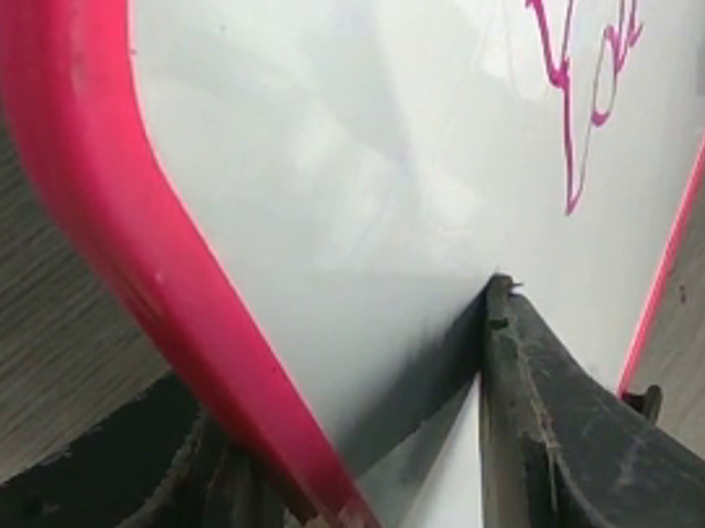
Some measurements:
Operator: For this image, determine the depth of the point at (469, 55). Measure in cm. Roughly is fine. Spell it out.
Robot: Twelve centimetres.
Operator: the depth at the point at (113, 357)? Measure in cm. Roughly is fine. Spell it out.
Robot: Twenty-four centimetres.
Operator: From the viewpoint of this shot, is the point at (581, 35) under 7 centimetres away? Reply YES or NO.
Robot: NO.
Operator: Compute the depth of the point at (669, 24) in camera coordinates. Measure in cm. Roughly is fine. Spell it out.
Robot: Twenty-three centimetres.
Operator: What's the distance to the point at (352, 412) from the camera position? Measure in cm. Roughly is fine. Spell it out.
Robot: Twelve centimetres.
